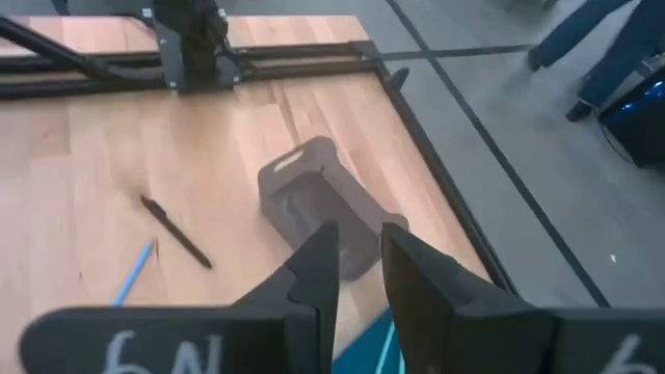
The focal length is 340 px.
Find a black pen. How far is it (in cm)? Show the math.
Location: (149, 203)
Opposite edges: (141, 195), (211, 267)
Span in pixels = √((211 − 141)² + (267 − 195)²) = 100 px
True span ≈ 14.7 cm
Depth = focal length × true span ÷ span in pixels = 340 × 14.7 ÷ 100 = 50.0 cm
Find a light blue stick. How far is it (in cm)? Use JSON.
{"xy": [149, 245], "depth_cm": 45.2}
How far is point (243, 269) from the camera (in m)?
0.47
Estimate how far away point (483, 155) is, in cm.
203.4
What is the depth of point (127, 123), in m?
0.54
